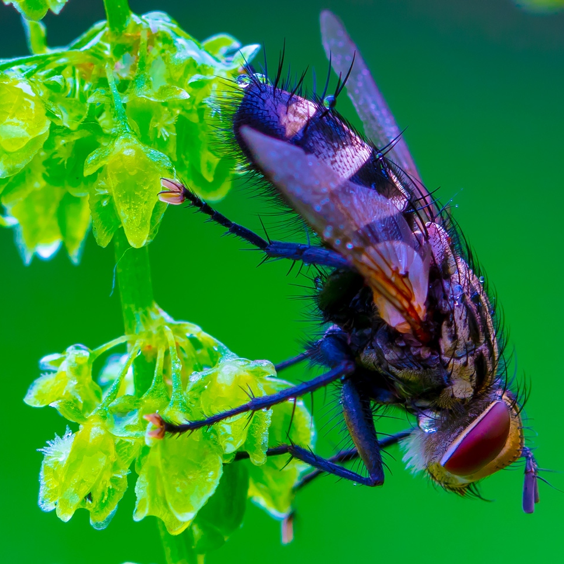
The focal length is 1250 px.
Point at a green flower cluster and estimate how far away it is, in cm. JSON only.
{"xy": [169, 460], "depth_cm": 2.7}
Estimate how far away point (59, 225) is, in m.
0.031
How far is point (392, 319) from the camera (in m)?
0.032
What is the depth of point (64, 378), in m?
0.027
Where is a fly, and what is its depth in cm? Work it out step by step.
Pixel: (378, 285)
Edge pixels: (279, 62), (466, 491)
Apparent span = sqrt((466 - 279)^2 + (491 - 62)^2) = 468 px
Actual span: about 1.2 cm
Distance from the camera = focal length * actual span / apparent span = 1250 * 1.2 / 468 = 3.2 cm
